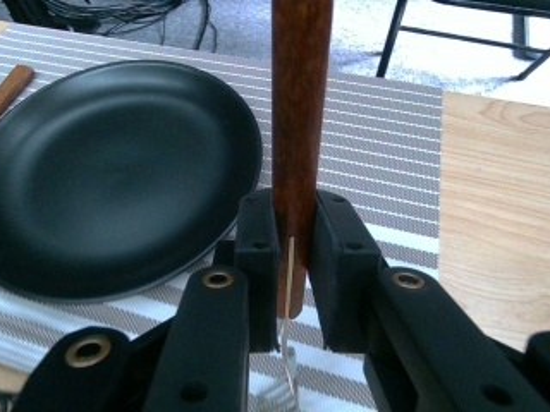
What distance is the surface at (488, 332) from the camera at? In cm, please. Somewhere near 22.3 cm.
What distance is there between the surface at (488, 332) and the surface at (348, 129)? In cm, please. Just about 17.1 cm.
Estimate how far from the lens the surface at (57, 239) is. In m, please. Maybe 0.243 m.
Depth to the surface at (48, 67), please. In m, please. Around 0.353 m.
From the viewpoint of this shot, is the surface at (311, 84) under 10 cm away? Yes
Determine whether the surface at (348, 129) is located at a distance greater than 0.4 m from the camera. No
